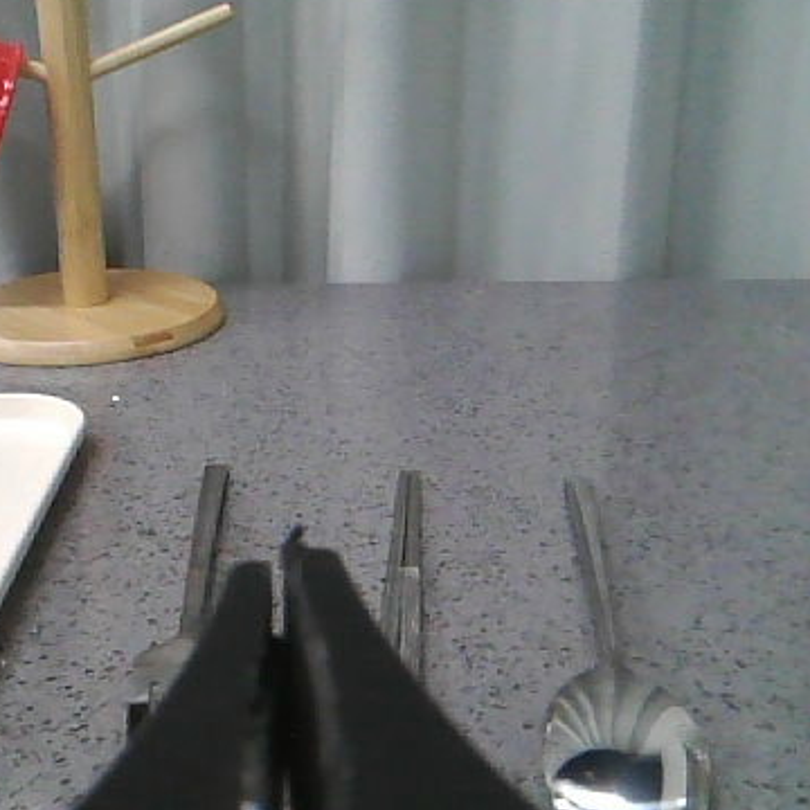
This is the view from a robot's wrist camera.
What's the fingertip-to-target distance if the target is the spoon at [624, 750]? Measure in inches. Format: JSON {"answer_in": 7}
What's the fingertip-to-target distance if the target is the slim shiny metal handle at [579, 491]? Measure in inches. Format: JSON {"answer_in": 12}
